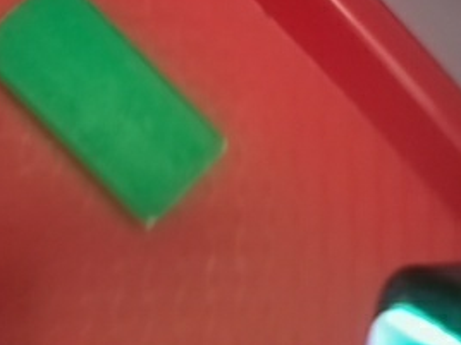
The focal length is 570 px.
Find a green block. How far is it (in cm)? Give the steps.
Pixel: (100, 96)
Edge pixels: (11, 9), (191, 188)
Span in the image = sqrt((191 - 11)^2 + (188 - 9)^2) = 254 px
Actual span ≈ 6.1 cm
Depth = focal length * actual span / span in the image = 570 * 6.1 / 254 = 13.7 cm
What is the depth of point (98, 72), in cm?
13.6
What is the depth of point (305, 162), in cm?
15.2
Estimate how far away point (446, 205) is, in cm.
15.5
